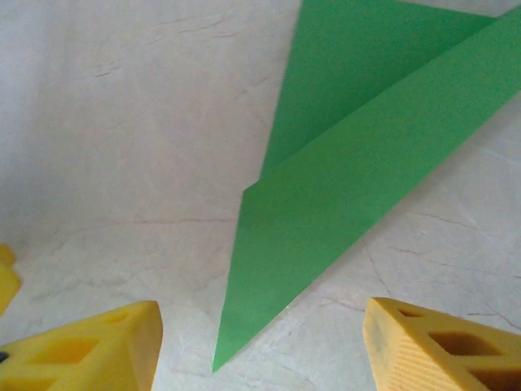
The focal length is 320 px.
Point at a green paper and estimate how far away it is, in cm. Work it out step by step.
Pixel: (313, 203)
Edges: (296, 113), (386, 211)
Size in pixels = √((386 − 296)² + (211 − 113)²) = 133 px
Physical size ≈ 5.4 cm
Distance from the camera = focal length × physical size ÷ size in pixels = 320 × 5.4 ÷ 133 = 13.0 cm
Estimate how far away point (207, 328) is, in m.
0.182
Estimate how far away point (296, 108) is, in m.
0.133
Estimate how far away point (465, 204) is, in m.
0.119
